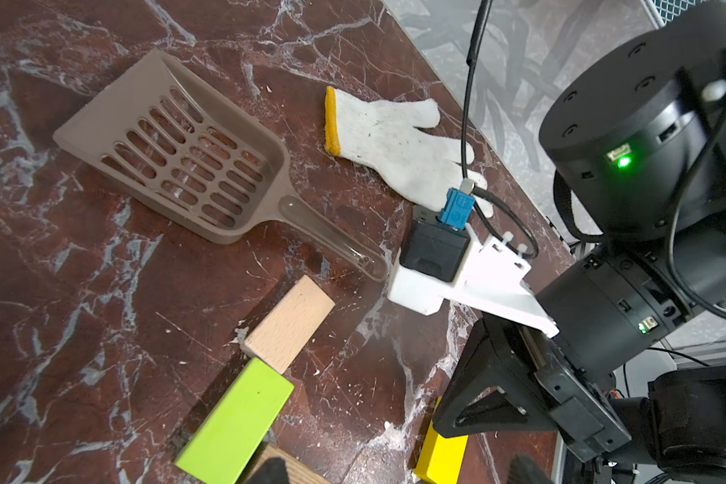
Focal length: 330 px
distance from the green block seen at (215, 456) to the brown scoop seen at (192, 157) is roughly 7.0 inches
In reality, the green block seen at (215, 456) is 1.2 inches wide.
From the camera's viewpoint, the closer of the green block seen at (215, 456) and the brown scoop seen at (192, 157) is the green block.
